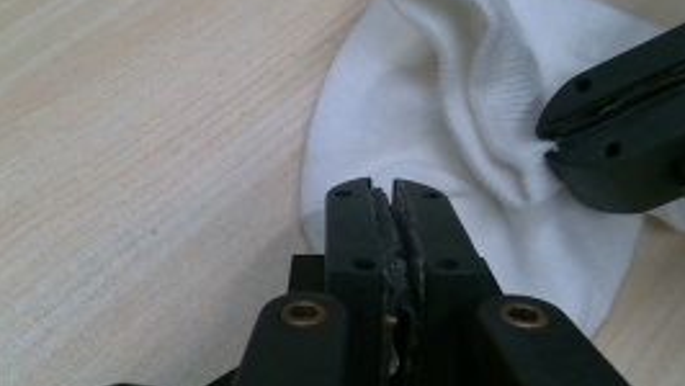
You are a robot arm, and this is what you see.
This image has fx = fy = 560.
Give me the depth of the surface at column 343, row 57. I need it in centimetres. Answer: 13.9
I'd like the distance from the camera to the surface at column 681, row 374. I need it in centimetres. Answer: 11.3
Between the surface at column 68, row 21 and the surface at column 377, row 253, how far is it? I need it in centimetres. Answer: 10.5
